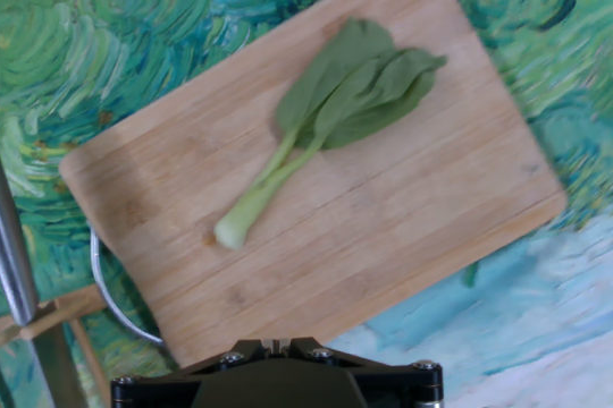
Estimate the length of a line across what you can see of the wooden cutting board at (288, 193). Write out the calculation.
Physical size ≈ 32.4 cm
Opposite edges: (134, 280), (496, 76)
Size in the image = sqrt((496 - 134)^2 + (280 - 76)^2) = 416 px
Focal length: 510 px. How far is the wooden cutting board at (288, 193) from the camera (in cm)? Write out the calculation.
Distance from the camera = focal length * physical size / size in the image = 510 * 32.4 / 416 = 39.7 cm
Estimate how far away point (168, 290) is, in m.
0.413
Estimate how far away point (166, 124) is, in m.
0.403
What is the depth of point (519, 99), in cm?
40.5
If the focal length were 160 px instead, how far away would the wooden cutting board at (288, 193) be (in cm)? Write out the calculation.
Distance from the camera = focal length * physical size / size in the image = 160 * 32.4 / 416 = 12.5 cm
